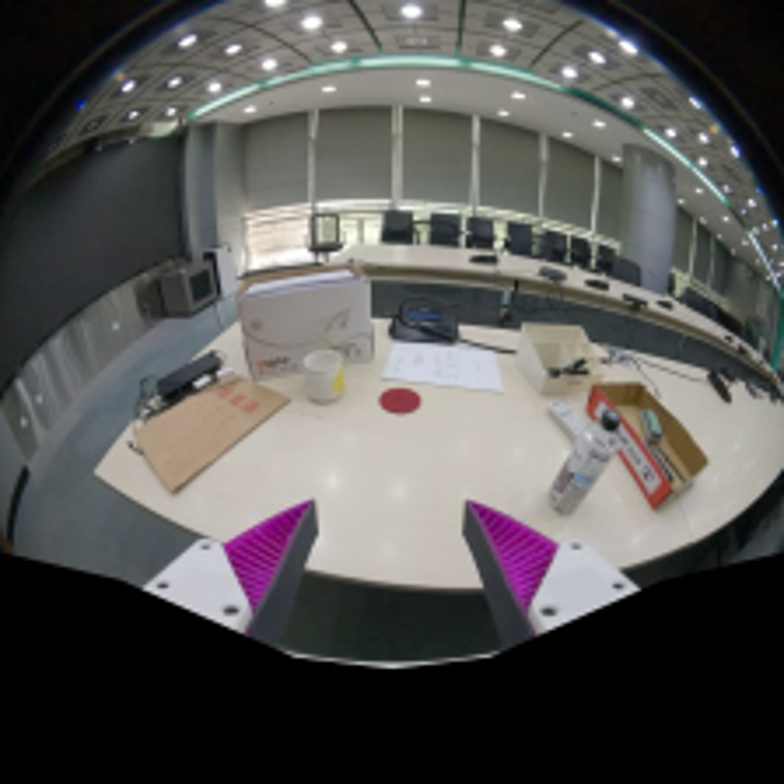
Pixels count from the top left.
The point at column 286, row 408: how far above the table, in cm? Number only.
0.0

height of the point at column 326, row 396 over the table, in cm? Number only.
2.2

